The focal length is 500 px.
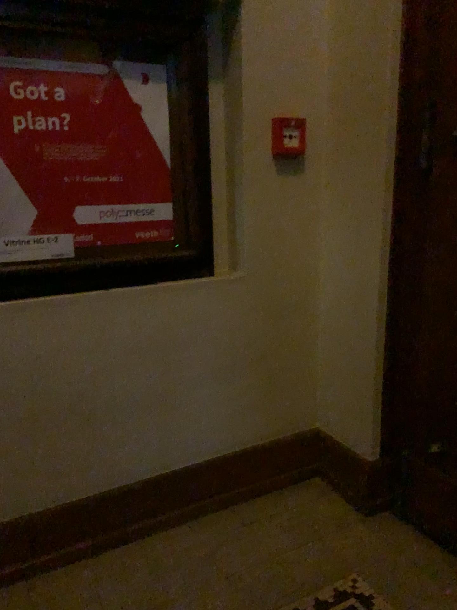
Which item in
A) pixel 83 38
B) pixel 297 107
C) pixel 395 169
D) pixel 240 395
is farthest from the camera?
pixel 240 395

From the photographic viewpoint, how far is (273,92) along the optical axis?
1.89m

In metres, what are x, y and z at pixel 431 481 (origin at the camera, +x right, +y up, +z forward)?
(0.75, -0.67, 1.86)

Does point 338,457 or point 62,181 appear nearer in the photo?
point 62,181

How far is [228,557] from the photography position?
1802 mm

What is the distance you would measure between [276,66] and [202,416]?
1376 millimetres

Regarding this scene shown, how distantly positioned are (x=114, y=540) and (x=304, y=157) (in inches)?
64.9

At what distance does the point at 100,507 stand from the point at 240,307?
913 mm

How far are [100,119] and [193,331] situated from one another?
829 millimetres

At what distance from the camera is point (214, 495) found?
2078mm

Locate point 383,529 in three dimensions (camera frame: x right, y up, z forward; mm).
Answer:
(600, -888, 1939)

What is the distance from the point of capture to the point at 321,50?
193cm

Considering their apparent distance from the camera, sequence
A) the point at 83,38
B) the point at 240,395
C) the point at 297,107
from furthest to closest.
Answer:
the point at 240,395
the point at 297,107
the point at 83,38

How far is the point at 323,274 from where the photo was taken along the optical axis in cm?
213

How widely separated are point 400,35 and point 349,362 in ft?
4.02

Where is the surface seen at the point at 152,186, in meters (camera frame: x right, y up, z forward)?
(-0.28, 0.42, 1.88)

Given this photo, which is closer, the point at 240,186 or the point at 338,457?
the point at 240,186

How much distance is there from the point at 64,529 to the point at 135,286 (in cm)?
90

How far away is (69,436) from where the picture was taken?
177 centimetres

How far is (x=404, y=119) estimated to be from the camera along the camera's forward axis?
1781mm

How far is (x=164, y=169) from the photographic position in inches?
74.3

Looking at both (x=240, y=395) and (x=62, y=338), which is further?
(x=240, y=395)

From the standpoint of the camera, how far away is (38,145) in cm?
167
